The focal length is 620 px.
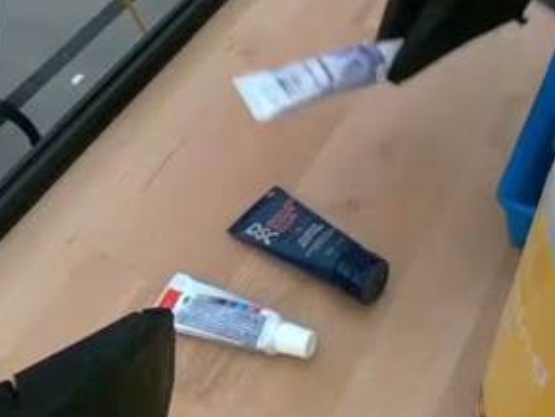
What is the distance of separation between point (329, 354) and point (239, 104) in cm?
21.0

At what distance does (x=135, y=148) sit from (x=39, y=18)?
1.821 m

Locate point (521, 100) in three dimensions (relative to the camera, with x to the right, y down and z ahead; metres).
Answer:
(0.173, -0.076, 0.429)

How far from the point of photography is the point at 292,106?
33.4 centimetres

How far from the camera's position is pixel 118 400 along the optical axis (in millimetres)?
84

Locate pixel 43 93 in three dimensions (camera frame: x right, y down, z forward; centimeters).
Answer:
(-67.0, -33.1, 183.2)

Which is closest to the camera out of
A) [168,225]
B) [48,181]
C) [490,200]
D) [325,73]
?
[325,73]

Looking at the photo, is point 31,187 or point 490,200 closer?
point 490,200

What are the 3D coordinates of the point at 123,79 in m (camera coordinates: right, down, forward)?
(-0.116, -0.098, 0.480)

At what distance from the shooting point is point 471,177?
39.7cm

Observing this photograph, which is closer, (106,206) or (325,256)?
(325,256)

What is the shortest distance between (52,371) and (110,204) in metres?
0.361

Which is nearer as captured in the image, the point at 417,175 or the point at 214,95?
the point at 417,175

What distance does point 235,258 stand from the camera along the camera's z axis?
15.36 inches

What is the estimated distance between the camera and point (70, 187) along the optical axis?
44.5 cm

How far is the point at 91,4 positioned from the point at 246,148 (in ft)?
5.974

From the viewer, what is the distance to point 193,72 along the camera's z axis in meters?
0.498

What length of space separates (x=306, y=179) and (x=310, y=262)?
77mm

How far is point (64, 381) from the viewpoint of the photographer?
0.077m

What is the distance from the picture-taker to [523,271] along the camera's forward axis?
18.8cm

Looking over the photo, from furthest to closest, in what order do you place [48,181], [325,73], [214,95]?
[214,95] > [48,181] > [325,73]

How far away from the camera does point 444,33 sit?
1.082ft

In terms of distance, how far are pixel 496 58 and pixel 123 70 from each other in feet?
0.931
